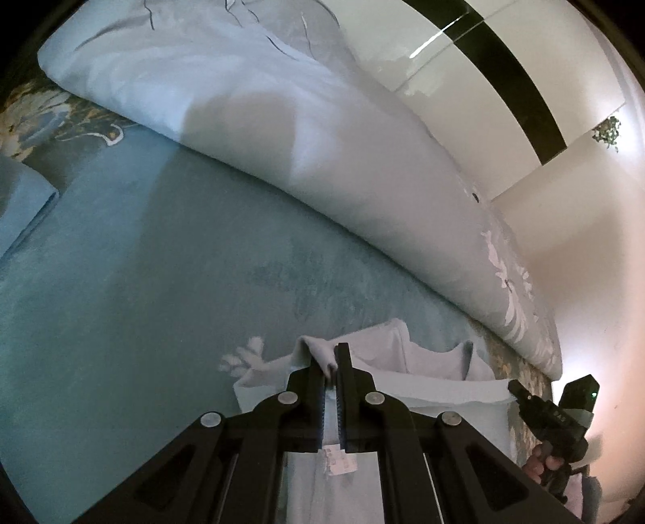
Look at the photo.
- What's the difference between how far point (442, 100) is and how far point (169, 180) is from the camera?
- 88.9 cm
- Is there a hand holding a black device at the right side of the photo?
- Yes, there is.
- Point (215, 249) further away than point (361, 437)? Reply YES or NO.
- YES
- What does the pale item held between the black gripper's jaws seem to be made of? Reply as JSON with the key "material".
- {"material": "fabric"}
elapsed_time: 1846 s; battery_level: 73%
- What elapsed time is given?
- 1846 s
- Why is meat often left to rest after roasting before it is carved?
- Resting helps the meat hold on to its juices when it is cut.
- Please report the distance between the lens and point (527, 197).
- 202.3 cm
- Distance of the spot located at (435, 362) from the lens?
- 21.8 cm
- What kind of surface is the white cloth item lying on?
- A bed with blue bedding
